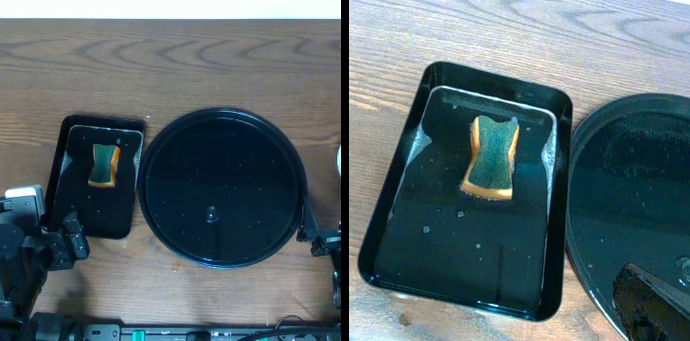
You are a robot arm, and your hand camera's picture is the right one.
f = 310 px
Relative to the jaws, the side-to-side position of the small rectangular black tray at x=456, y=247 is 2 centimeters to the left.
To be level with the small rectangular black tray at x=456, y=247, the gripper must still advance 18 centimeters.
